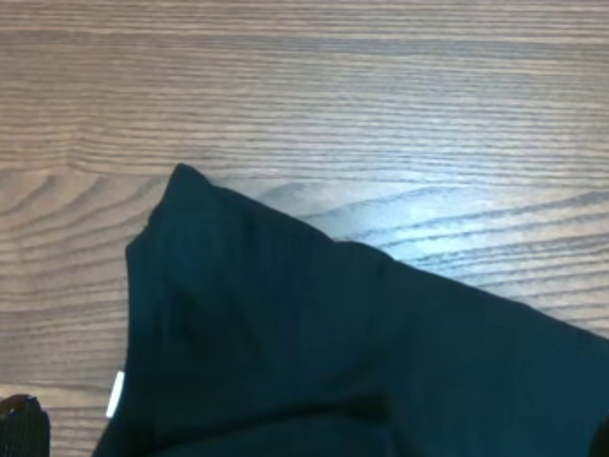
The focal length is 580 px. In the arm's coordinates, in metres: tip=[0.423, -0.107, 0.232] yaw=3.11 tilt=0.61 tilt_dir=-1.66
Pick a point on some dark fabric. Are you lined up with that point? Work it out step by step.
Dark fabric: at (292, 330)
Spot straight below the gripper: (306, 351)
Gap right in the picture ≈ -0.007 m
Gap up in the picture ≈ 0.011 m
Picture right, in the arm's axes = (cos(yaw), sin(yaw)) = (cos(3.11), sin(3.11)) = (-1.000, 0.032)
Picture up, in the arm's axes = (-sin(yaw), cos(yaw)) = (-0.032, -1.000)
Move = gap right × picture right + gap up × picture up = -0.007 × (-1.000, 0.032) + 0.011 × (-0.032, -1.000) = (0.007, -0.011) m
Target = tip + move = (0.423, -0.107) + (0.007, -0.011) = (0.430, -0.118) m
Distance to move = √(0.007² + (-0.011)²) = 0.013 m
Lined up (within 0.02 m)? 0.013 < 0.02, so yes
